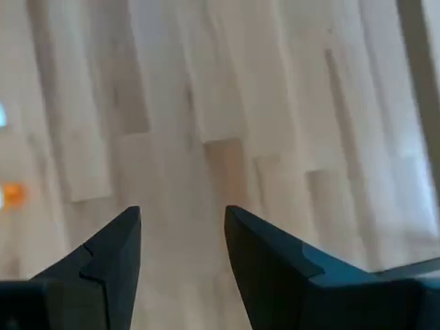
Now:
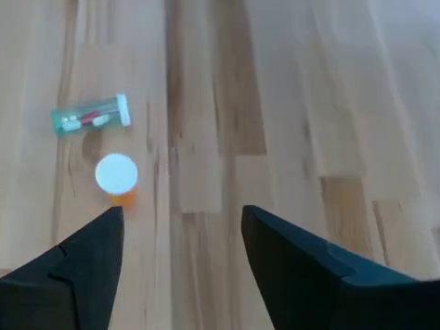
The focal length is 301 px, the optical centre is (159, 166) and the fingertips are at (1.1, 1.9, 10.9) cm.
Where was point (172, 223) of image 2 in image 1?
[65, 214]
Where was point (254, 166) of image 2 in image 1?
[139, 144]
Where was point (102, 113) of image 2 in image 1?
out of view
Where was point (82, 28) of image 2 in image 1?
out of view
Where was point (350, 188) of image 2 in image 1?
[232, 150]
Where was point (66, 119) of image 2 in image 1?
out of view
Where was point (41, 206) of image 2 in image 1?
out of view
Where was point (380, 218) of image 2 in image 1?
[259, 173]
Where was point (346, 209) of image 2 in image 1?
[229, 171]
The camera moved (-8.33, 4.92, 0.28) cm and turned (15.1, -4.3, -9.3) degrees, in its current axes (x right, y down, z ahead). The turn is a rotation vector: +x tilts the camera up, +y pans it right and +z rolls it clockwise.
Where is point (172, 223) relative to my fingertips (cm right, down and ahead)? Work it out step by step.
Same point in image 1: (65, 214)
Lens distortion: small
With the camera's turn undone = (65, 214) rotated by (-15.1, 4.3, 9.3) degrees = (70, 283)
Shift in x = 70 - 172 = -102 px
Pixels from centre = 70 - 159 = -89 px
Depth = (focal length * move right - pixels from centre * move ahead) / shift = (301 * (-8.33) - (-89) * 0.28) / (-102) = (-2507.33 - (-24.92)) / (-102) = -2482.41 / (-102) = 24.3 cm
Right of the camera = (x - centre x) * depth / focal length = (172 - 159) * 24.3 / 301 = 1.0 cm
Down from the camera = (y - centre y) * depth / focal length = (223 - 166) * 24.3 / 301 = 4.6 cm
From the fingertips = (right, down, depth) - fingertips = (1.0, 4.6, 24.3) - (1.1, 1.9, 10.9) = (-0.1, 2.7, 13.4) cm
Would closing now pinch that exact spot? no
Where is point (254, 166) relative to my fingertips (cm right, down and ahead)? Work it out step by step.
Same point in image 1: (139, 144)
Lens distortion: small
With the camera's turn undone = (139, 144) rotated by (-15.1, 4.3, 9.3) degrees = (159, 223)
Shift in x = 159 - 254 = -95 px
Pixels from centre = 159 - 159 = 0 px
Depth = (focal length * move right - pixels from centre * move ahead) / shift = (301 * (-8.33) - 0 * 0.28) / (-95) = (-2507.33 - 0) / (-95) = -2507.33 / (-95) = 26.4 cm
Right of the camera = (x - centre x) * depth / focal length = (254 - 159) * 26.4 / 301 = 8.3 cm
Down from the camera = (y - centre y) * depth / focal length = (166 - 166) * 26.4 / 301 = 0.0 cm
From the fingertips = (right, down, depth) - fingertips = (8.3, 0.0, 26.4) - (1.1, 1.9, 10.9) = (7.2, -1.9, 15.5) cm
Would closing now pinch that exact spot? no
